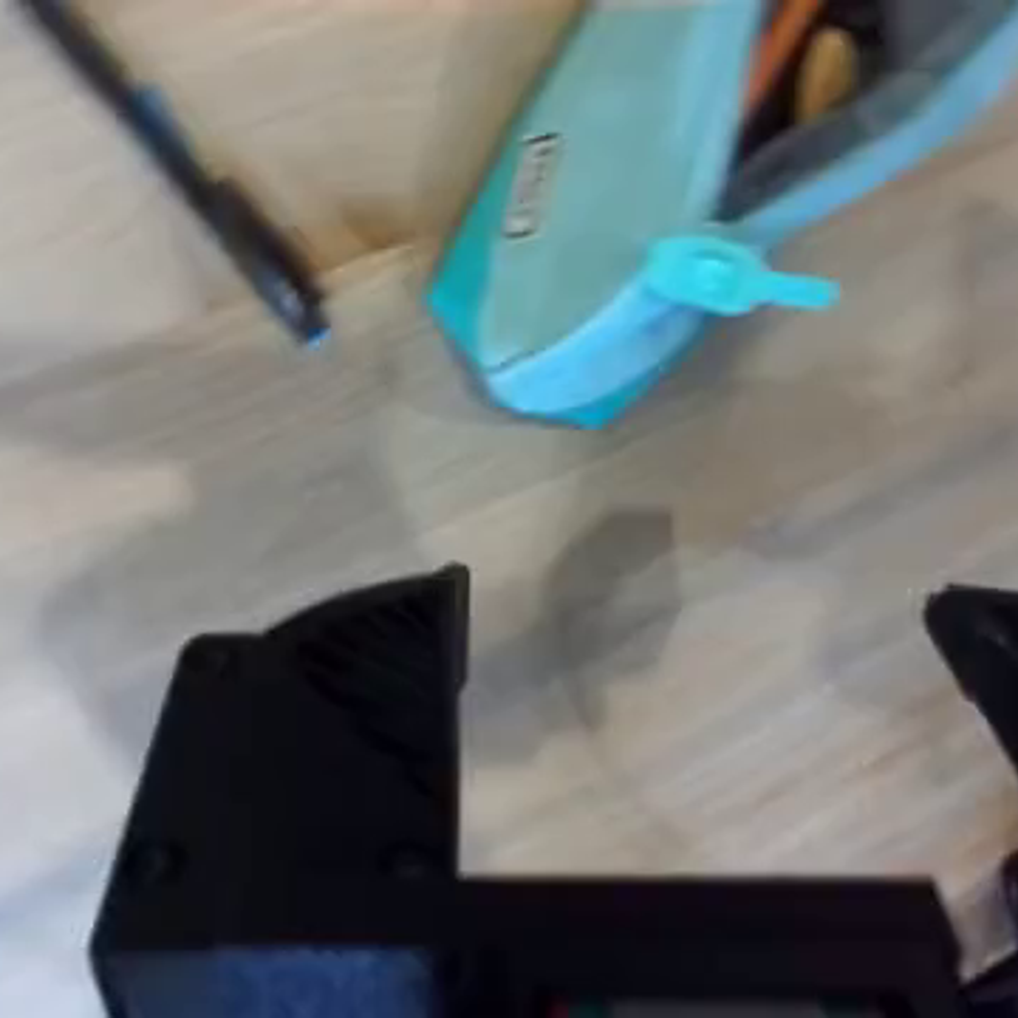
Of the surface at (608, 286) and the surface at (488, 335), the surface at (608, 286) is higher.
